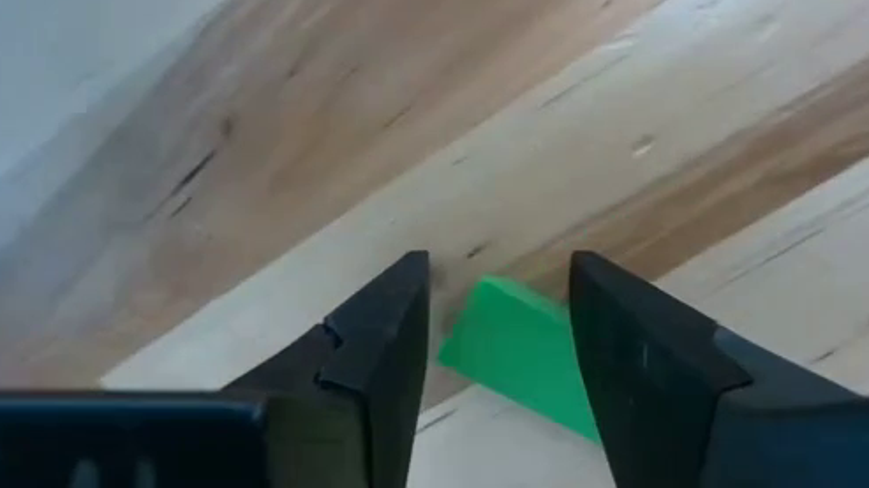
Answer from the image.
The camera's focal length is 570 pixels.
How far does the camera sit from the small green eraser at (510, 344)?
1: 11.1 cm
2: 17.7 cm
1
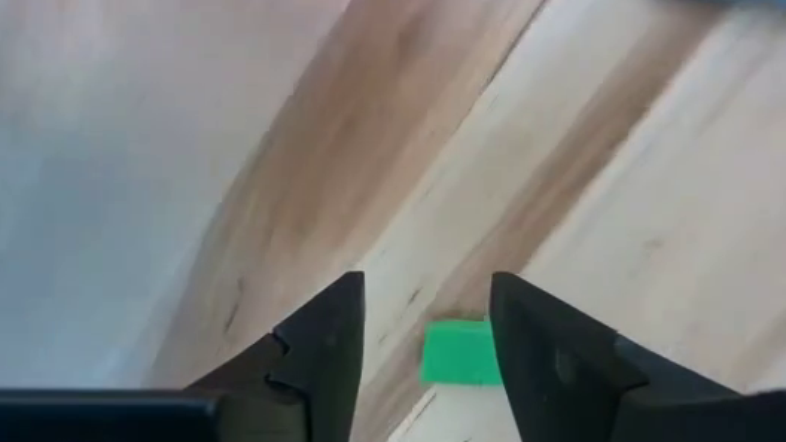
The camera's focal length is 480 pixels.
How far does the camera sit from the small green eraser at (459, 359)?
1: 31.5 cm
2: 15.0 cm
2
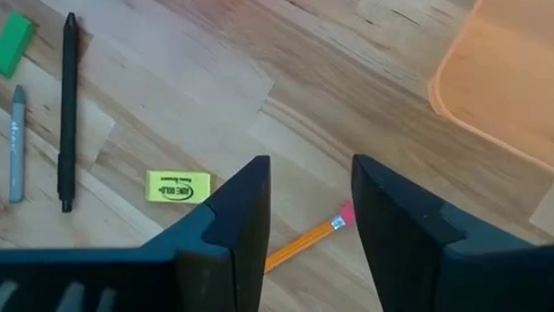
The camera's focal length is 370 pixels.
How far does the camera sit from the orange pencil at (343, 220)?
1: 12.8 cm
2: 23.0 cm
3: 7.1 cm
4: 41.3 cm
2
